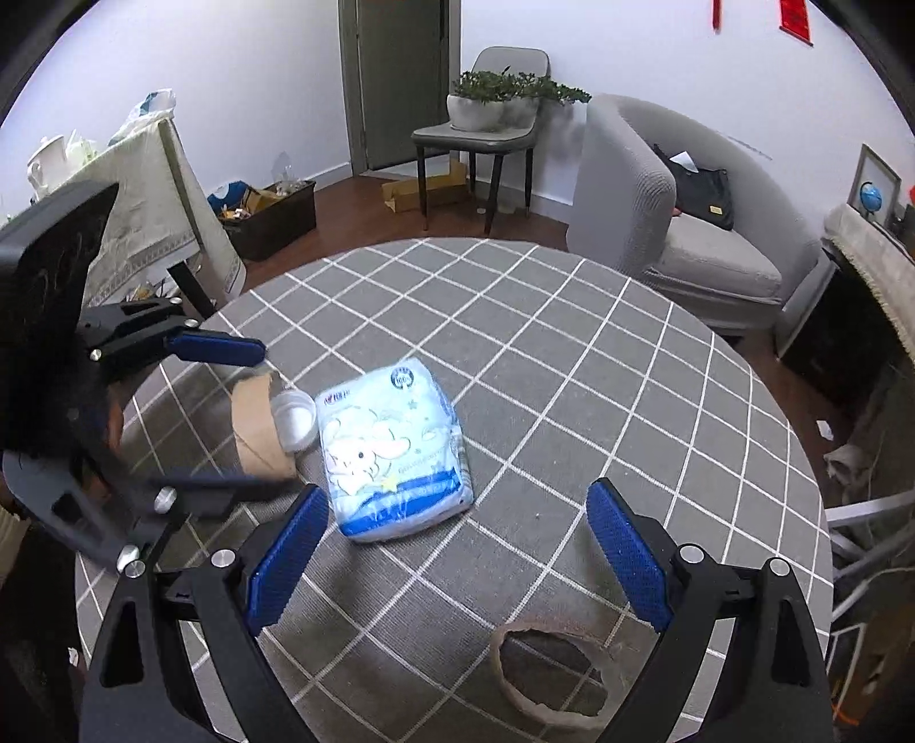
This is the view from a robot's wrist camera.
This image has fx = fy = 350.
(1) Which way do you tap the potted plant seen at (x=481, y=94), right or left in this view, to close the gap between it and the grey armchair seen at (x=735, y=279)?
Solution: right
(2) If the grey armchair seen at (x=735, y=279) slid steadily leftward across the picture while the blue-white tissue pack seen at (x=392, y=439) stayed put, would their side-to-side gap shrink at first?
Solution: yes
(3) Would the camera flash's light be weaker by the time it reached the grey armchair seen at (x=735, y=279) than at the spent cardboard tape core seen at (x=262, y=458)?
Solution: yes
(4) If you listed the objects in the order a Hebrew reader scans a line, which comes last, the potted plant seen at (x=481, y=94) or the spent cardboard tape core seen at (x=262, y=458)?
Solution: the spent cardboard tape core
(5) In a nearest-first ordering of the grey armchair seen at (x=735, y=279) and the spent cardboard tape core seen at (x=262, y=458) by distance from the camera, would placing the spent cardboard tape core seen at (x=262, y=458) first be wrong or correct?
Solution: correct
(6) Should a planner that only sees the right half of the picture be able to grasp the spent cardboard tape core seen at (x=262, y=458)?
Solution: no
